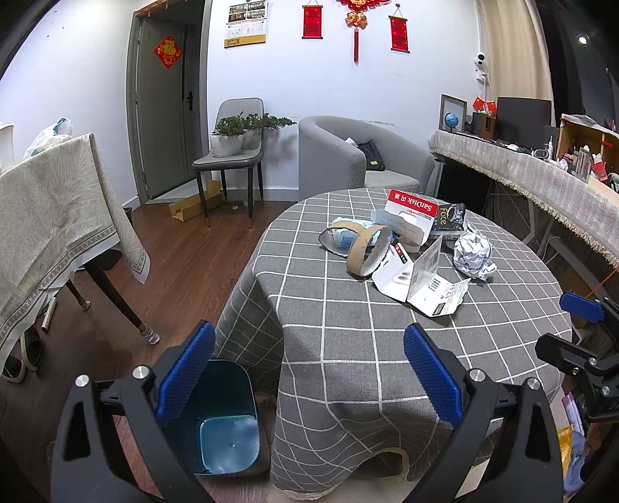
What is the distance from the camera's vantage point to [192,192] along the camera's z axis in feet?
6.711

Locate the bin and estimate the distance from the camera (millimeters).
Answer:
(228, 421), 500 millimeters

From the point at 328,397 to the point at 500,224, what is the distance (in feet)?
5.822

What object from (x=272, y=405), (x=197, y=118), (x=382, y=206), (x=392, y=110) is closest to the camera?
(x=382, y=206)

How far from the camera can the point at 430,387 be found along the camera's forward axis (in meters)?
0.072

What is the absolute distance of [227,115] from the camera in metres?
1.403

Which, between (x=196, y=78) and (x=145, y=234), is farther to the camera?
(x=196, y=78)

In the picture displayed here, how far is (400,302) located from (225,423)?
581mm

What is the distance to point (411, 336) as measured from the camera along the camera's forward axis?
0.315 feet

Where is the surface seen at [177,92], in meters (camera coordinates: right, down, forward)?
(-1.402, -1.760, 1.819)

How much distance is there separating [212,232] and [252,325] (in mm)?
1239

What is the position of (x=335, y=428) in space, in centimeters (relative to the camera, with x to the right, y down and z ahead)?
(2.2, 14.0, 15.6)

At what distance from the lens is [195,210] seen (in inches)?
62.40

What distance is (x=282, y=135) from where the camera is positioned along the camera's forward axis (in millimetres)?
1559

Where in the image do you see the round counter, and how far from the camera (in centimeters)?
(386, 348), 16.8 centimeters

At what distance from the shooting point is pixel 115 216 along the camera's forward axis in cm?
44.0

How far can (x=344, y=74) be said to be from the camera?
1.287m

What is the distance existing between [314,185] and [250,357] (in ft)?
3.253

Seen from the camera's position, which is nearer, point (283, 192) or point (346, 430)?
point (346, 430)
